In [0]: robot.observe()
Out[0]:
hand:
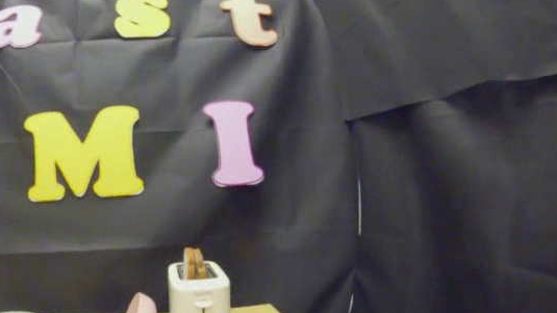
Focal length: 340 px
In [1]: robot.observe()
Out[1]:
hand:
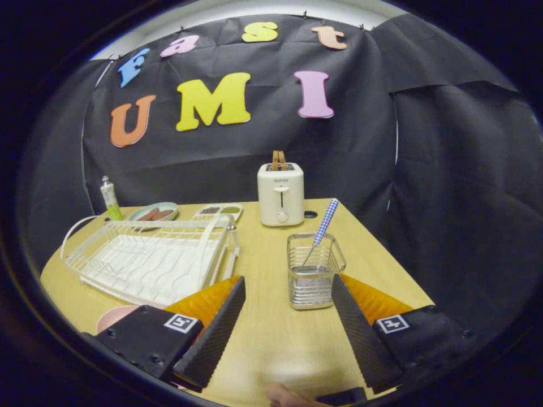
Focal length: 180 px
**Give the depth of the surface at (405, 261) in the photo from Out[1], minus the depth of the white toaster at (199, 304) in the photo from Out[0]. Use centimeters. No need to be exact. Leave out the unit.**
11

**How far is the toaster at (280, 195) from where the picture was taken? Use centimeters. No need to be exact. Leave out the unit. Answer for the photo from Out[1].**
47

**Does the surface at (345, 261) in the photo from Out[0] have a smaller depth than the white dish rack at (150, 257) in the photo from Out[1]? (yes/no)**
No

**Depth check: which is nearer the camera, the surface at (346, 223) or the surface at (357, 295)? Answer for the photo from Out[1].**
surface at (357, 295)

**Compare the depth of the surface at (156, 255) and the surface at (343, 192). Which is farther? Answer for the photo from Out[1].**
surface at (343, 192)

